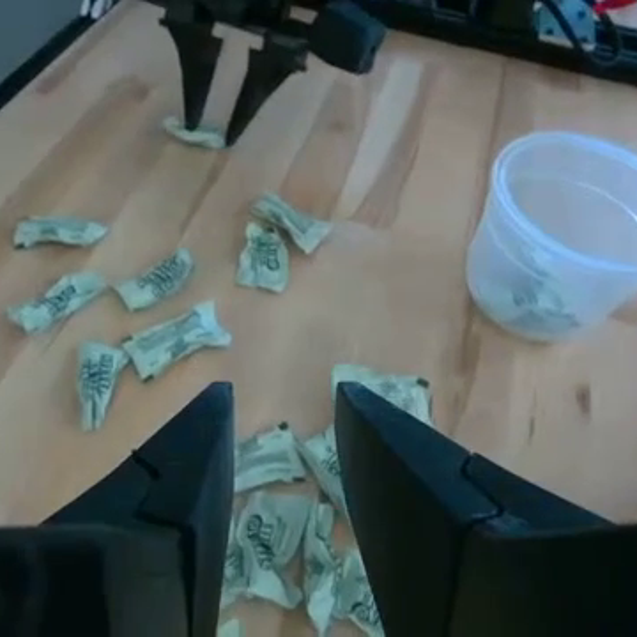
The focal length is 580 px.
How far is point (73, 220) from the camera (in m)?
0.377
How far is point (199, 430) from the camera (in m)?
0.084
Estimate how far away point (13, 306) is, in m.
0.338
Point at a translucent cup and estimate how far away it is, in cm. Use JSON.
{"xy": [593, 227], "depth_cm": 34.9}
